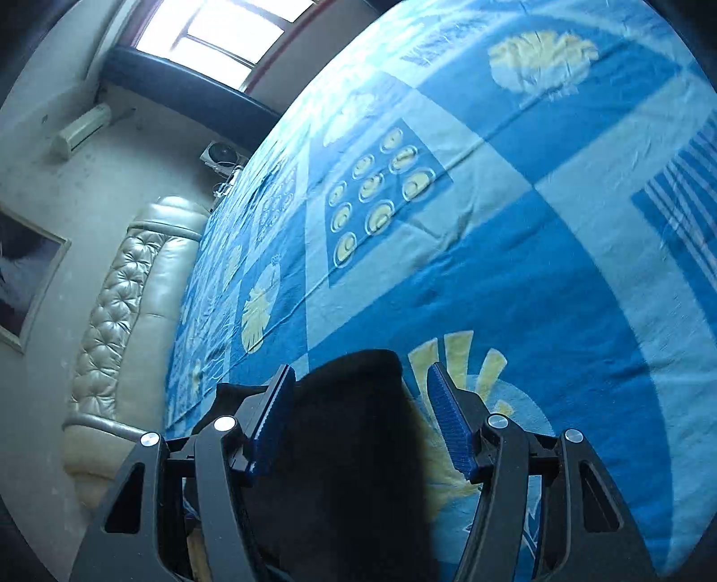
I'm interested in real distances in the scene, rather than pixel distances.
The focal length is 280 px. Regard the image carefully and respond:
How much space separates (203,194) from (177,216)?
0.70 metres

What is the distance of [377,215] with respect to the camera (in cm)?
24.2

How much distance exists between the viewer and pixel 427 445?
134 mm

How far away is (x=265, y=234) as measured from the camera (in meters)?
0.50

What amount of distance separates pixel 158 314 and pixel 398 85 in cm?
148.0

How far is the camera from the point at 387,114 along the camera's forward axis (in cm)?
30.2

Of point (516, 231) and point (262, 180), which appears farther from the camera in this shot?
point (262, 180)

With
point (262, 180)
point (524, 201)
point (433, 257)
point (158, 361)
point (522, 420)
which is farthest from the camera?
point (158, 361)

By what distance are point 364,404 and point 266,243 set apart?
0.40 m

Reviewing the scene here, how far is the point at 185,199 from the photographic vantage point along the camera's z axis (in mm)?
1660

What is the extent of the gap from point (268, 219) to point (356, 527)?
0.53 metres

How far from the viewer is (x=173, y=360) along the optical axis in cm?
105.7

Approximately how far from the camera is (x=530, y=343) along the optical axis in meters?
0.11

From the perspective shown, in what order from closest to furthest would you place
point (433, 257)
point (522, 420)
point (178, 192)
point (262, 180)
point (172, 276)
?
point (522, 420) < point (433, 257) < point (262, 180) < point (172, 276) < point (178, 192)

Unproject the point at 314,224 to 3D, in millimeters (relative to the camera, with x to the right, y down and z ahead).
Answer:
(-60, -92, 335)

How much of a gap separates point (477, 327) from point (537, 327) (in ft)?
0.11

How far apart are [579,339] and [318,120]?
660 mm

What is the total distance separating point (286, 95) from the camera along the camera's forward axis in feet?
7.26

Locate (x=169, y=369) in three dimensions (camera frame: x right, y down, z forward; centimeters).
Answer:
(-93.9, 34.5, 106.0)

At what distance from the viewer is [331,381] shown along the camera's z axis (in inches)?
6.92

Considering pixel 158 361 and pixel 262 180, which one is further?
pixel 158 361

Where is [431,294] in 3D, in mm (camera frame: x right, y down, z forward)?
(43, -2, 170)
